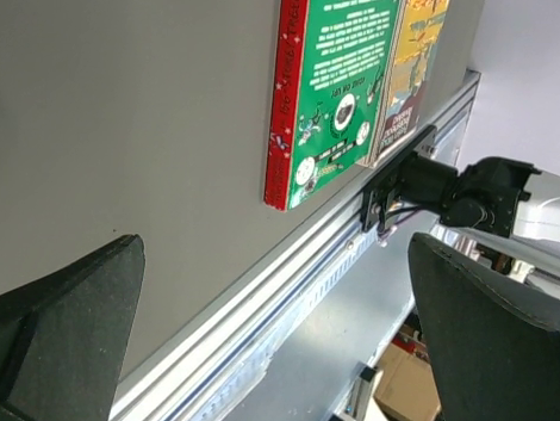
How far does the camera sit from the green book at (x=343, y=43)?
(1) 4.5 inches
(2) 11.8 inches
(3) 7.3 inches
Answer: 2
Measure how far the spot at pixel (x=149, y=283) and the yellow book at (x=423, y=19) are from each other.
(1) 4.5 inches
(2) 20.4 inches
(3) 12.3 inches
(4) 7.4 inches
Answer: 3
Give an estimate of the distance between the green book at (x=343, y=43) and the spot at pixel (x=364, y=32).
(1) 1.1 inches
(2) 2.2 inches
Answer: 1
